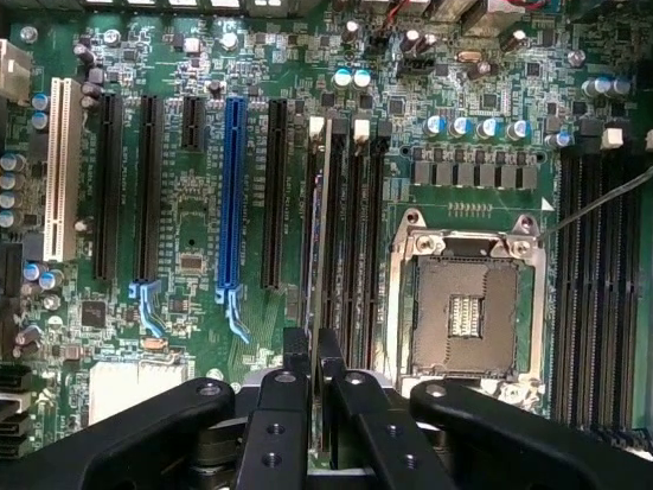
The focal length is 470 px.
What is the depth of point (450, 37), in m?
0.228
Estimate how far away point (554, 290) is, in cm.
22.6
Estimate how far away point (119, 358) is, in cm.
23.1
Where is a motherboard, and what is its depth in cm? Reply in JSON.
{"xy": [224, 180], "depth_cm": 22.0}
